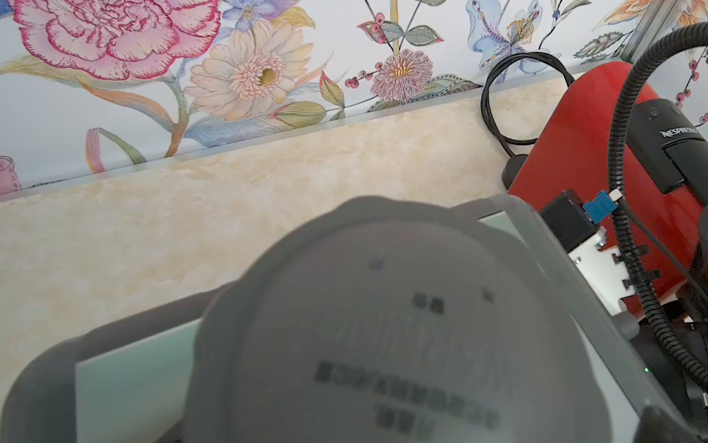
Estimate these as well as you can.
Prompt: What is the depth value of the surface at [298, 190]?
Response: 49.3 cm

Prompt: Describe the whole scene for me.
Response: A large grey object with a rounded, scalloped edge and blurry dark markings fills the lower middle of the view, in front of a cream, marbled surface. A red and black machine stands on the right beside dark cables and a ribbed black hose. Behind it all is a white wall decorated with colourful flowers and leaves.

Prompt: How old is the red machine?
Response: The photo doesn't show how old the red machine is, so I can't tell.

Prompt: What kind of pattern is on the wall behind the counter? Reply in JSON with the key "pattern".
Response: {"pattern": "floral"}

